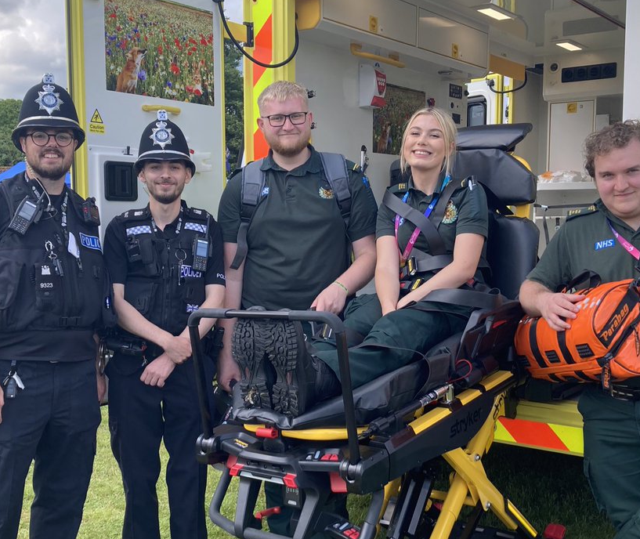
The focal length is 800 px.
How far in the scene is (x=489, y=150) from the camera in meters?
3.54

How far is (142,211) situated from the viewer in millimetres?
3115

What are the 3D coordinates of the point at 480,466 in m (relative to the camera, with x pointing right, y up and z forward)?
(0.56, -0.69, 2.73)

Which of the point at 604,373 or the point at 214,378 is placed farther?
the point at 214,378

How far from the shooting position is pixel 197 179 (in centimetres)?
456

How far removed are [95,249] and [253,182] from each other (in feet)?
2.21

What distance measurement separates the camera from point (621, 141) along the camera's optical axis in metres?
2.44

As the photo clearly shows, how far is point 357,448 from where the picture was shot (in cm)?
206

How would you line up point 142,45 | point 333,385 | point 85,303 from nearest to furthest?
point 333,385, point 85,303, point 142,45

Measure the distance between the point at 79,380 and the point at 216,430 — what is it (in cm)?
78

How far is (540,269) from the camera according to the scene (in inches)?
108

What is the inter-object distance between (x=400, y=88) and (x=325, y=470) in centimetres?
393

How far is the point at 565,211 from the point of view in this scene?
6.37 m

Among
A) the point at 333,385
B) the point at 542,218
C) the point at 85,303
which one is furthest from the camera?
the point at 542,218

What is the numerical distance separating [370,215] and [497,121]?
455cm

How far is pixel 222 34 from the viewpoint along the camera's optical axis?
4.52m

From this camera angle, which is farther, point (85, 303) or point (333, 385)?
point (85, 303)

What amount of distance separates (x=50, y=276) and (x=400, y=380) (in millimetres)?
1282

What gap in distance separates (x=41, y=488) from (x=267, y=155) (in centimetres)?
160

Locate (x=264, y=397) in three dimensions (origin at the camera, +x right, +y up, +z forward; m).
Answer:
(-0.15, -0.36, 2.22)

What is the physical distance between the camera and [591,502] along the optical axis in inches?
158

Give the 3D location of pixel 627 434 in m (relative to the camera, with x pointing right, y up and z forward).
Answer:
(1.00, -0.53, 2.53)
